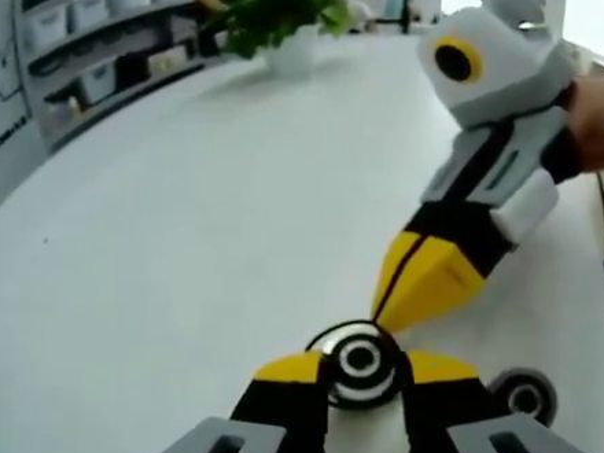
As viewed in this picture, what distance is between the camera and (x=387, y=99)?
444 millimetres

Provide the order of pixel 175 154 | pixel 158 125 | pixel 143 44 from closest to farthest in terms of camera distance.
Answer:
pixel 175 154 < pixel 158 125 < pixel 143 44

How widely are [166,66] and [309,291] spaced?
2.389 metres

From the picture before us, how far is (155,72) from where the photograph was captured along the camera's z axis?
1809 mm

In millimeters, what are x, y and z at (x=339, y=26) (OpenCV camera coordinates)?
(66, -459, 556)

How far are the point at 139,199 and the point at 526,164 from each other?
0.370 meters

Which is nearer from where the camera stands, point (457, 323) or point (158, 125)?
point (457, 323)

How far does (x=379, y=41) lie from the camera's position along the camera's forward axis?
1101 mm

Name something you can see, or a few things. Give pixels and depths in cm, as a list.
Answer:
- metal wheel (358, 361): 12.7 cm

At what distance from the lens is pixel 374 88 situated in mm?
498

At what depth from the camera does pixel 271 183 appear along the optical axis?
29.0 cm

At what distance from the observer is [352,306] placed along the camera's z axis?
0.567ft

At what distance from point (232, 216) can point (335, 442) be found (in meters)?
0.200

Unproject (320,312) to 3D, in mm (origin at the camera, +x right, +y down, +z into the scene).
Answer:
(10, 53, 174)

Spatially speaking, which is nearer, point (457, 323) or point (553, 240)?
point (457, 323)

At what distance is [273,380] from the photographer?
0.273ft

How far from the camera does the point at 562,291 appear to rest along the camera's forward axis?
0.139 metres

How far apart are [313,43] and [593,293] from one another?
728 mm
